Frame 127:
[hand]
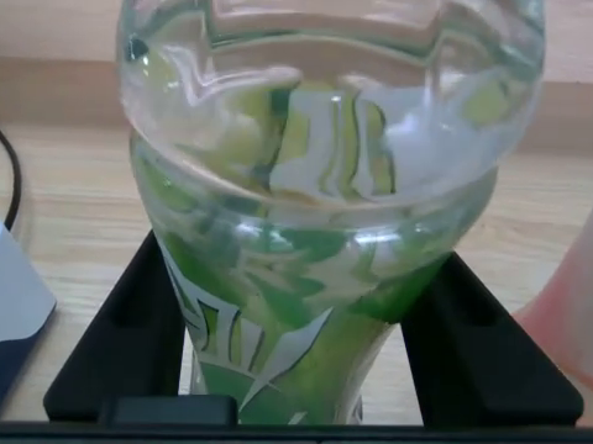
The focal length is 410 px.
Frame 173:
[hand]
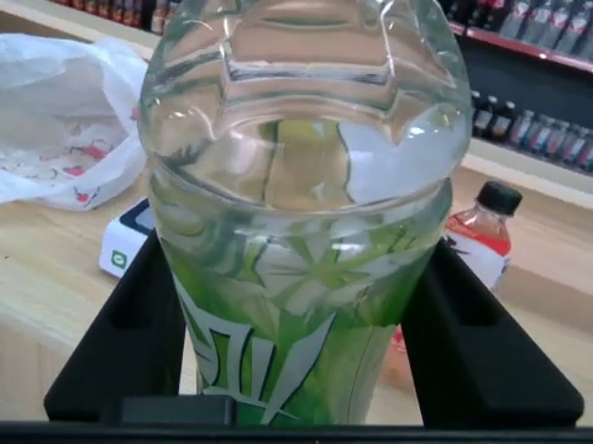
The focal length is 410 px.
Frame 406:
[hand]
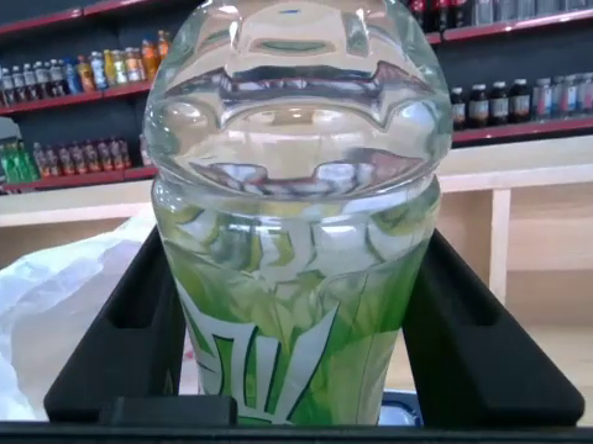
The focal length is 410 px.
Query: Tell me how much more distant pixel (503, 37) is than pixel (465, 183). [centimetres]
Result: 141.7 centimeters
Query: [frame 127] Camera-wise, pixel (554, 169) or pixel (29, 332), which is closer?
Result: Pixel (29, 332)
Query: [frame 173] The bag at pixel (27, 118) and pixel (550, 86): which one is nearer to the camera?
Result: The bag at pixel (27, 118)
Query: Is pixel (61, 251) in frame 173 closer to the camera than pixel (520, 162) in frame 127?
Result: No
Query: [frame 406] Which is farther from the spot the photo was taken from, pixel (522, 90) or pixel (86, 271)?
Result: Pixel (522, 90)
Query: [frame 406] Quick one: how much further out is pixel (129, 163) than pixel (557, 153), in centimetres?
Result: 150.4 centimeters
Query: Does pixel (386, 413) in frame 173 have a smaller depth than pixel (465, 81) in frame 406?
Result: Yes
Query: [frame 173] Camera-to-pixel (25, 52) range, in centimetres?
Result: 60.3 centimeters
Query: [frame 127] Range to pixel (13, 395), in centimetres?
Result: 19.4 centimeters
